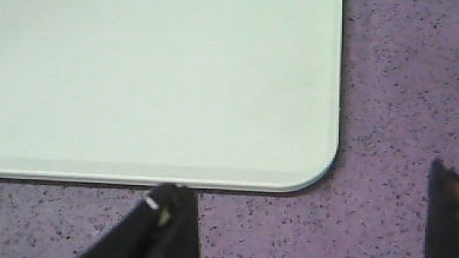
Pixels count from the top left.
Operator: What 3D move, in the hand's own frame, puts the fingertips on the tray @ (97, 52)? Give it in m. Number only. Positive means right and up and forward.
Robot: [-0.147, -0.068, 0.292]
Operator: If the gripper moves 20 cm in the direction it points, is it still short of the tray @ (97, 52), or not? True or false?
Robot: True
